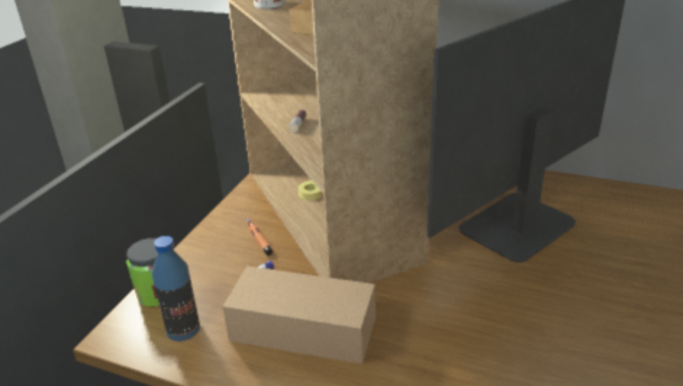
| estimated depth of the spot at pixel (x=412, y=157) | 111.9 centimetres |
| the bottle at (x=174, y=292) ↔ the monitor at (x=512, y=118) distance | 69.8 centimetres |
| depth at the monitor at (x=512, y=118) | 117.2 centimetres |
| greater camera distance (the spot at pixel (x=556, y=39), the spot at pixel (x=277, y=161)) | The spot at pixel (x=277, y=161) |
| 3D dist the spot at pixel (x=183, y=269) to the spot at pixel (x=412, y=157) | 45.1 centimetres |
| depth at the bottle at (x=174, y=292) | 104.8 centimetres |
